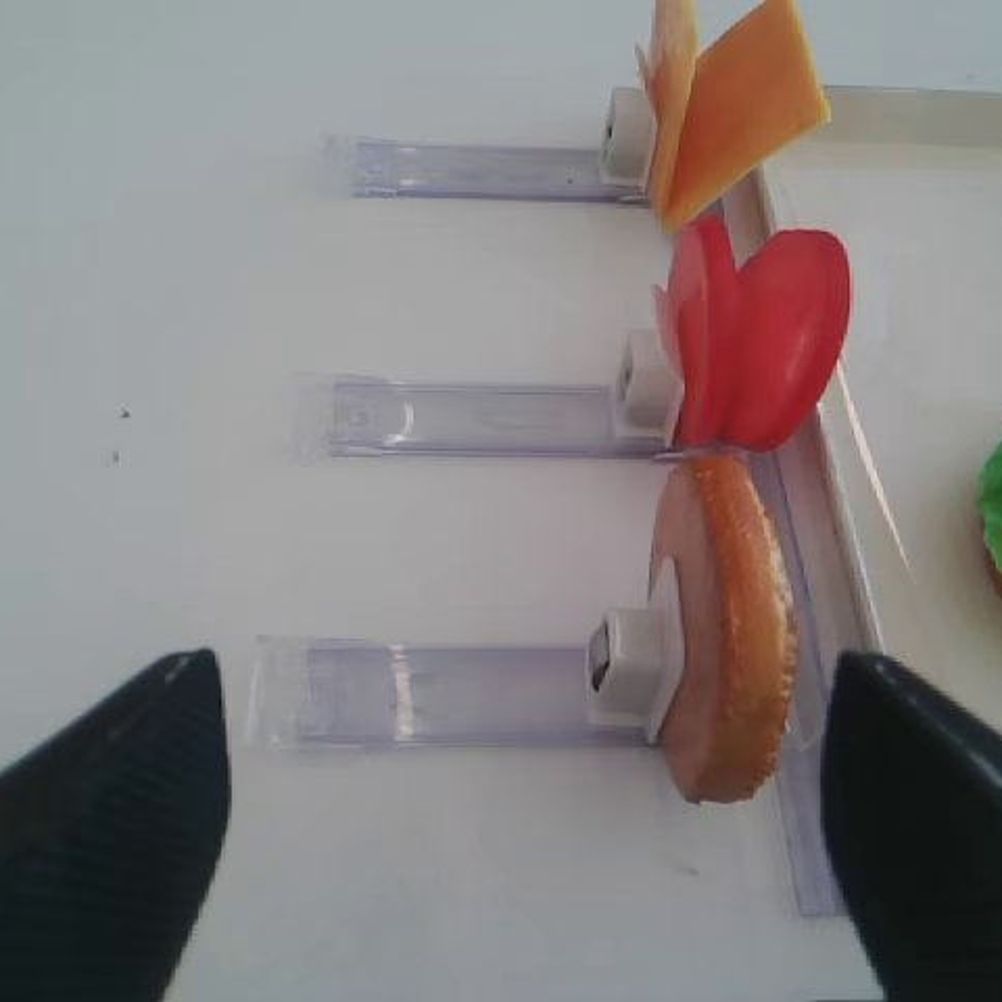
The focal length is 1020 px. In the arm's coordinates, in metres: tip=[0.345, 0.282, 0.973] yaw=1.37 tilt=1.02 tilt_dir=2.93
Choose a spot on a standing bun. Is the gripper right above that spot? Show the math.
Standing bun: pixel (725, 627)
Going straight down, the gripper lands at: (500, 1000)
Offset right in the image ≈ 0.053 m
Offset up in the image ≈ 0.065 m
Image right, in the arm's axes = (cos(yaw), sin(yaw)) = (cos(1.37), sin(1.37)) = (0.199, 0.980)
Image up, in the arm's axes = (-sin(yaw), cos(yaw)) = (-0.980, 0.199)
Move = offset right × image right + offset up × image up = 0.053 × (0.199, 0.980) + 0.065 × (-0.980, 0.199) = (-0.053, 0.065) m
New position = tip + move = (0.345, 0.282) + (-0.053, 0.065) = (0.292, 0.347) m
Distance to move = √((-0.053)² + 0.065²) = 0.084 m
Lined up (within 0.02 m)? 0.084 ≥ 0.02, so no
